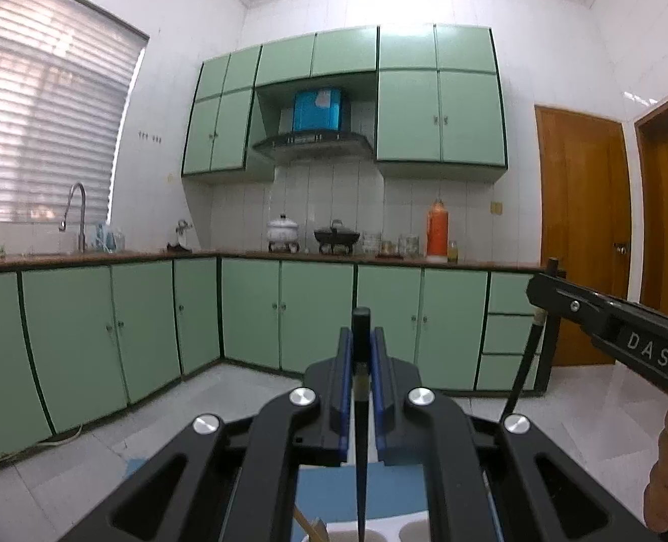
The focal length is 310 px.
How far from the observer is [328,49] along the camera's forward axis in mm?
1755

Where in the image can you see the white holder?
[388, 531]

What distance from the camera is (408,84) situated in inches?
63.78

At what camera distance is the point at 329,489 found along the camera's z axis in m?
0.38

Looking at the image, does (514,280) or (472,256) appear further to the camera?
(472,256)

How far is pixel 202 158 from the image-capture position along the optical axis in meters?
2.12

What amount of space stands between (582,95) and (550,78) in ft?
1.04

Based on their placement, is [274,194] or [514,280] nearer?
[514,280]

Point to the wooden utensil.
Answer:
[314,535]

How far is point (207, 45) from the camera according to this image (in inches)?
82.58

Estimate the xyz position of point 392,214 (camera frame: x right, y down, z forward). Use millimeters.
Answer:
(416, -402, 2158)

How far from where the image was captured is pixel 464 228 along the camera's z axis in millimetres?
2015

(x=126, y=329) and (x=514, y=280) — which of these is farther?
(x=514, y=280)

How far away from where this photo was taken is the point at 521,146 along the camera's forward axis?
6.006 ft

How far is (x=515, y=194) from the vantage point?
1.88m

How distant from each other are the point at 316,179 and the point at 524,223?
158.4 centimetres

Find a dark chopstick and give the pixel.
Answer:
(360,460)

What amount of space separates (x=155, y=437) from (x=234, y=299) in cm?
107.2

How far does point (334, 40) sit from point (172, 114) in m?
1.35

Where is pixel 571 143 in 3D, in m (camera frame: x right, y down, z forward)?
(1.786, -0.965, 1.694)
